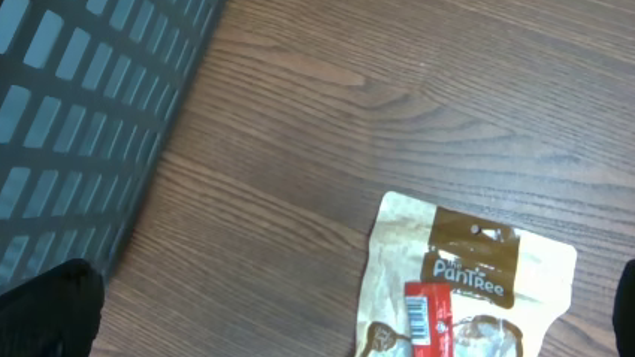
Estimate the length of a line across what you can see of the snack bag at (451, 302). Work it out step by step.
Real size: about 14.5 cm
Edge pixels: (361, 286), (552, 321)
Size in pixels = sqrt((552 - 361)^2 + (321 - 286)^2) = 194 px
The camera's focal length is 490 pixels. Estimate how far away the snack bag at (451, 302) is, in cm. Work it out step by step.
Depth = focal length * real size / size in pixels = 490 * 14.5 / 194 = 36.6 cm
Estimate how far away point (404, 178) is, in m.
0.401
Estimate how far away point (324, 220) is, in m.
0.399
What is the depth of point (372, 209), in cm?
39.8
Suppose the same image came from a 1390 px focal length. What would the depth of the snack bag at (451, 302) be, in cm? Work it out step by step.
Depth = focal length * real size / size in pixels = 1390 * 14.5 / 194 = 103.9 cm
